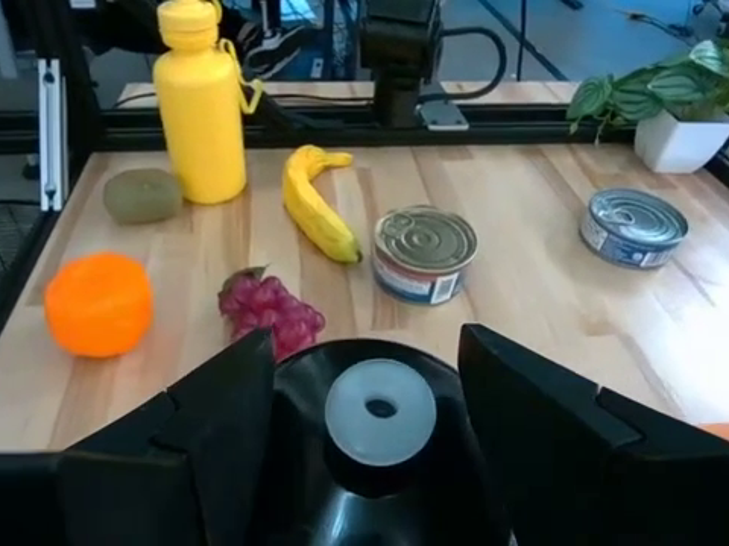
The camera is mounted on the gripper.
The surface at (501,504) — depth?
I'd estimate 9.4 centimetres.

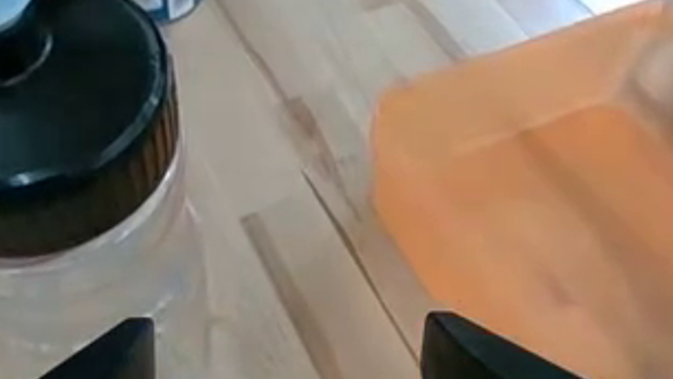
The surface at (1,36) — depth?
I'd estimate 12.3 centimetres.

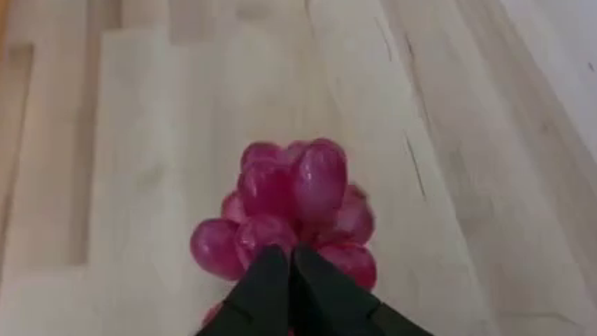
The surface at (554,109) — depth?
I'd estimate 25.2 centimetres.

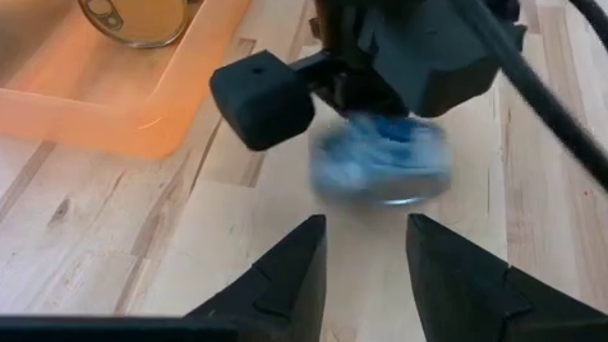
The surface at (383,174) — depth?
I'd estimate 21.9 centimetres.

